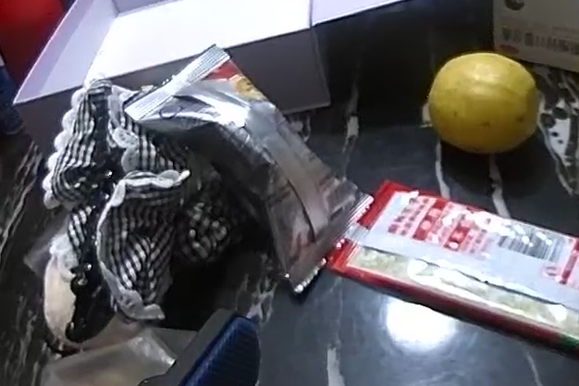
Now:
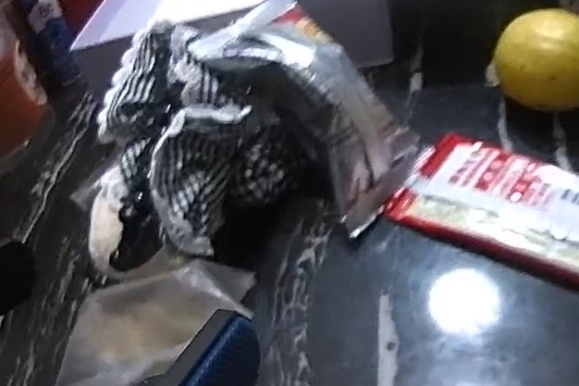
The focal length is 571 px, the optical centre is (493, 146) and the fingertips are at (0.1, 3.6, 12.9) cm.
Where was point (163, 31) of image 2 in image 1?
[100, 91]
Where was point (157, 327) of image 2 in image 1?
out of view
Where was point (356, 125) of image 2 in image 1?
[293, 183]
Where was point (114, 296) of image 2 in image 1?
[72, 367]
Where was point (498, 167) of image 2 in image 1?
[435, 215]
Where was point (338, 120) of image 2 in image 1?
[275, 180]
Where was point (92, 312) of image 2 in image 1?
[52, 383]
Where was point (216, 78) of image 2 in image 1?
[154, 142]
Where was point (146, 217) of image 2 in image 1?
[97, 287]
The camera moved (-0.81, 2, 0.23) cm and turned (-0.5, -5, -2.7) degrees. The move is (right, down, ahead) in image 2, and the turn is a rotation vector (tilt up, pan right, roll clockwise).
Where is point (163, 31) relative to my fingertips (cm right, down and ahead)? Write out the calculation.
In image 1: (100, 91)
Lens distortion: too large to triangulate
Depth by eye ≈ 25.3 cm
Right of the camera ≈ -16.9 cm
Down from the camera ≈ -5.9 cm
From the fingertips = (right, down, depth) − fingertips = (-16.9, -5.9, 25.3) − (0.1, 3.6, 12.9) = (-17.0, -9.5, 12.4) cm
Would the fingertips close on that exact spot? no
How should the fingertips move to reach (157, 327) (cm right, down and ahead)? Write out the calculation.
In image 1: out of view, so can't triangulate
Depth by eye ≈ 17.8 cm
Right of the camera ≈ -12.5 cm
Down from the camera ≈ 6.7 cm
From the fingertips = (right, down, depth) − fingertips = (-12.5, 6.7, 17.8) − (0.1, 3.6, 12.9) = (-12.6, 3.1, 4.9) cm
Would the fingertips close on that exact spot? no
